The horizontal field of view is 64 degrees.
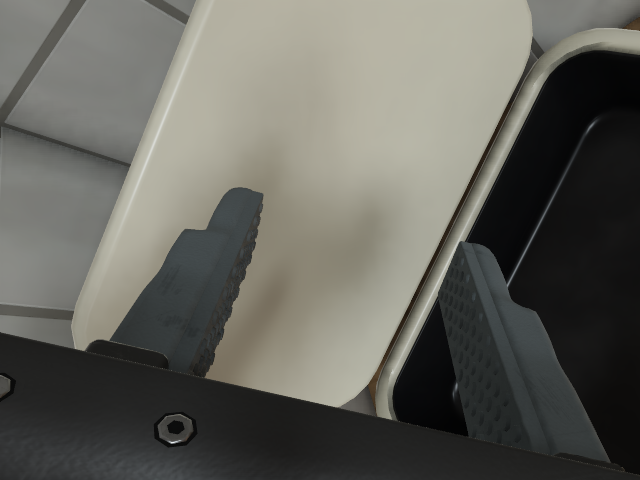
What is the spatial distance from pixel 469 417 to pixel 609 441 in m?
0.309

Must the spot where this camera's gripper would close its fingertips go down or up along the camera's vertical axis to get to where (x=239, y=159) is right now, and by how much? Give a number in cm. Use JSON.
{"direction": "up", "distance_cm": 4.3}

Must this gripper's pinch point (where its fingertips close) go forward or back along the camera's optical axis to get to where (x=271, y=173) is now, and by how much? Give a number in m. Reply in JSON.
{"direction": "forward", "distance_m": 0.124}

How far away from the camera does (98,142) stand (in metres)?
0.407

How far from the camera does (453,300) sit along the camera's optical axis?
139 millimetres

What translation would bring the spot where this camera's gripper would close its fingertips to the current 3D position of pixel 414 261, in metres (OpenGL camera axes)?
(0.053, -0.013, -0.191)

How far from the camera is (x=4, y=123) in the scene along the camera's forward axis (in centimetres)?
36.9

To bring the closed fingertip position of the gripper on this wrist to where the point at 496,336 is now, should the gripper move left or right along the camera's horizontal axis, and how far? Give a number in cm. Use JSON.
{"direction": "right", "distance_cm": 2.8}

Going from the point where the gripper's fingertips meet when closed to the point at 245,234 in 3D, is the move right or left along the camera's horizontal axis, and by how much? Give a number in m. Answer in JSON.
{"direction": "left", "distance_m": 0.028}

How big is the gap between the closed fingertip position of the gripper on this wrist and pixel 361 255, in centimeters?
17.0

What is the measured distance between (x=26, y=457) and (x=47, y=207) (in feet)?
1.175

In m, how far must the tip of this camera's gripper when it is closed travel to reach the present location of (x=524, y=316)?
0.053

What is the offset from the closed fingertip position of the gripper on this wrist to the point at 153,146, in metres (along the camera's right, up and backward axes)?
(-0.090, 0.046, -0.093)

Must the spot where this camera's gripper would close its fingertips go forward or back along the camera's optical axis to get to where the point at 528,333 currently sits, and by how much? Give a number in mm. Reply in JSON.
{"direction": "back", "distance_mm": 39}

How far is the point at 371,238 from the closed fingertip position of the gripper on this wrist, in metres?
0.170

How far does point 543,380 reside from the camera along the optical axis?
0.100m

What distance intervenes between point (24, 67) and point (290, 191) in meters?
0.200

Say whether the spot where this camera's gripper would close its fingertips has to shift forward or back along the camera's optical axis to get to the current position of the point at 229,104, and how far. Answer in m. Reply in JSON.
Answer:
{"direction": "forward", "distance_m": 0.102}

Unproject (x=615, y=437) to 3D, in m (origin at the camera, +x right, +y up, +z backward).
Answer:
(0.203, -0.135, -0.351)

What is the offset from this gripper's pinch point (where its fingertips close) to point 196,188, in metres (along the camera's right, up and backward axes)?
(-0.073, 0.028, -0.108)
